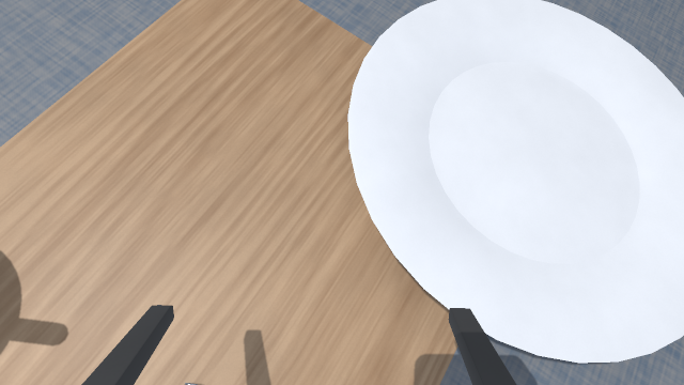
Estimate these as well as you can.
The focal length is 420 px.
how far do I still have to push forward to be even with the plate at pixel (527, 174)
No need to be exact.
0.14 m.
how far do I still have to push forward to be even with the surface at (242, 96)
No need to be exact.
0.14 m.
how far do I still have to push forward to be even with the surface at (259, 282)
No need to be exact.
0.07 m.
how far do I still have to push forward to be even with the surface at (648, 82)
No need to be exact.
0.19 m.
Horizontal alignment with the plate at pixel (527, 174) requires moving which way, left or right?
Right.
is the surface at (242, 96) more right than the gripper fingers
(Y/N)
N.
